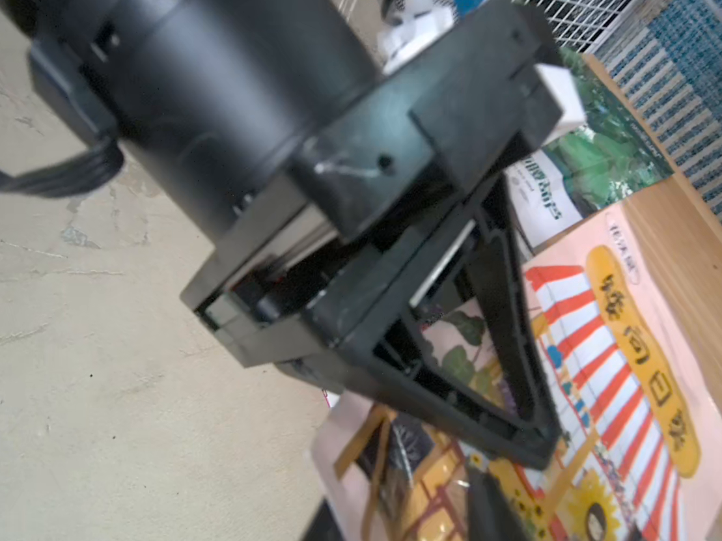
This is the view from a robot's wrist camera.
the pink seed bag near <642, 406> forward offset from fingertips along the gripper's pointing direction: 6.6 centimetres
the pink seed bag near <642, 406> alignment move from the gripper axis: 8.8 centimetres to the right, then 3.9 centimetres down
